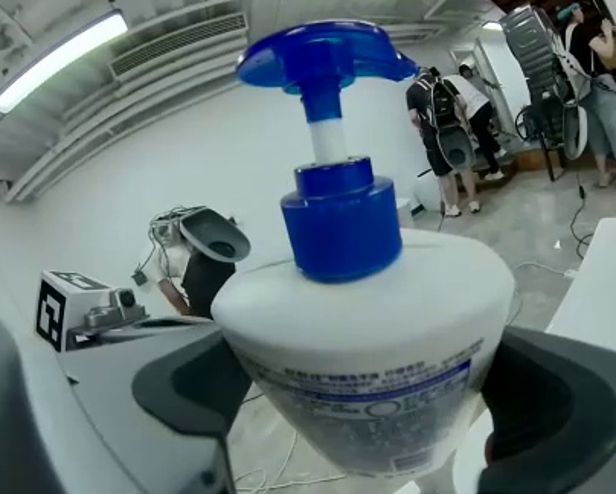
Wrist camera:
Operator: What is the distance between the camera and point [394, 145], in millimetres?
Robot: Around 2858 mm.
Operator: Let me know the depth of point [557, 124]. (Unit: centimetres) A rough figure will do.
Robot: Roughly 133 cm from the viewpoint.
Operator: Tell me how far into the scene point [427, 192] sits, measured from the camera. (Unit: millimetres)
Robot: 2754 mm.
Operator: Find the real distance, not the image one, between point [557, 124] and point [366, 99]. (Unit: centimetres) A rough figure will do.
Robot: roughly 244 cm
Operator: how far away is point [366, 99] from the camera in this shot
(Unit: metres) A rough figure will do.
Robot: 2.69 m, roughly.
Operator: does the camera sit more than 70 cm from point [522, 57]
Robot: Yes
